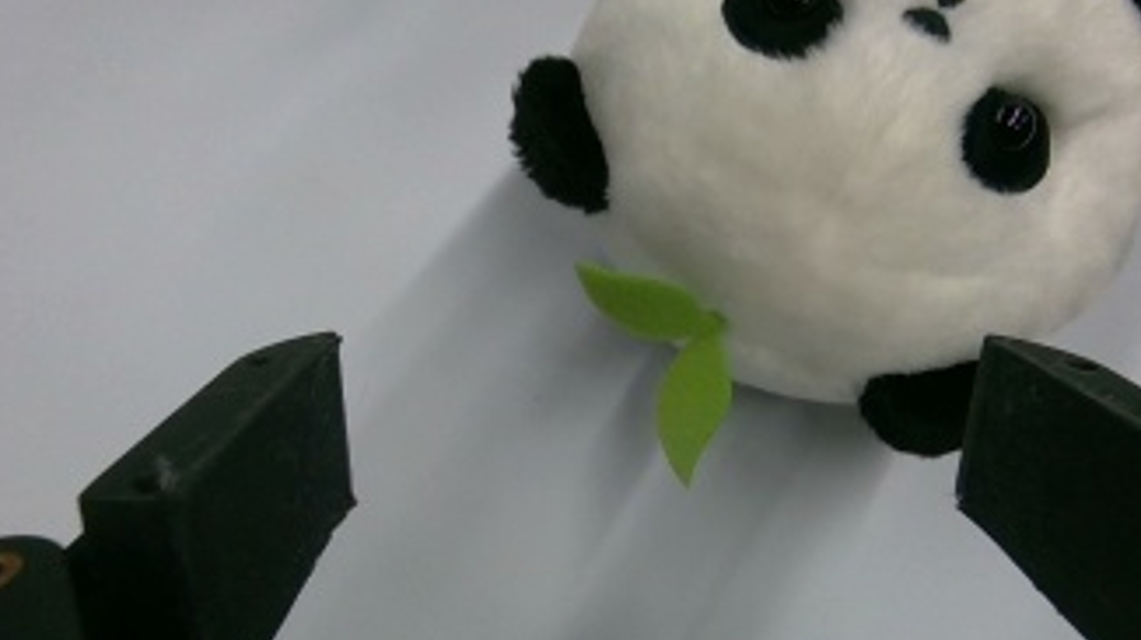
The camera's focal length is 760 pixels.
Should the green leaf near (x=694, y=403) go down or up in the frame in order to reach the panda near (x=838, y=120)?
up
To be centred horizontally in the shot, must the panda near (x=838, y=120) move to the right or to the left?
left
